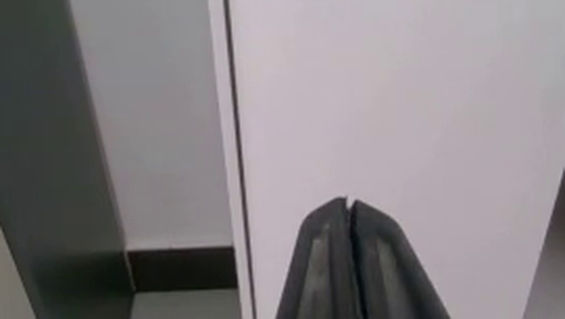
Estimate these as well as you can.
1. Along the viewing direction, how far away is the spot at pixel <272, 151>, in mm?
Somewhere near 491 millimetres.
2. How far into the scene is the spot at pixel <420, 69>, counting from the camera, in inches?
17.9 inches from the camera.
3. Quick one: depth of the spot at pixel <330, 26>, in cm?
44.1 centimetres.
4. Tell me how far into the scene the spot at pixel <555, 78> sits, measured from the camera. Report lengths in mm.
Around 458 millimetres.
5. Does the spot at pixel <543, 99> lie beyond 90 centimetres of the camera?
No.
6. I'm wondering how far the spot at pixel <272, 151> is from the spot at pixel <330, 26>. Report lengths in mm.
100 millimetres or so.
